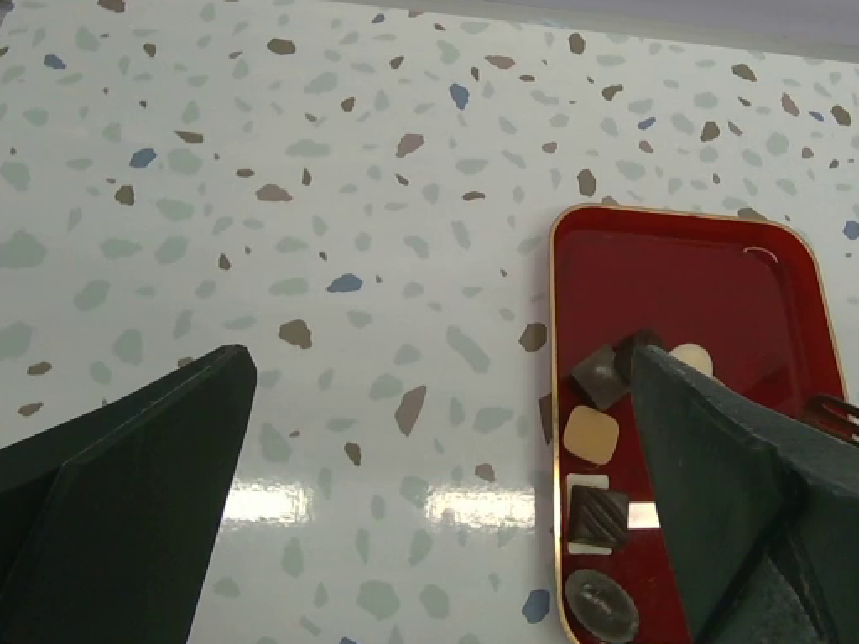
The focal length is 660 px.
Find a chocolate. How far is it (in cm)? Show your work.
Location: (596, 510)
Edge pixels: (595, 546), (603, 490)
Size in the image = √((603 − 595)² + (546 − 490)²) = 57 px
Real size ≈ 2.6 cm
Depth = focal length × real size / size in the image = 660 × 2.6 / 57 = 30.1 cm
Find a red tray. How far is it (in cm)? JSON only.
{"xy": [730, 287], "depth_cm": 40.3}
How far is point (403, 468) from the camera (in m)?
0.33
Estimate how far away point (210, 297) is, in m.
0.35
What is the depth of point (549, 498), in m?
0.33
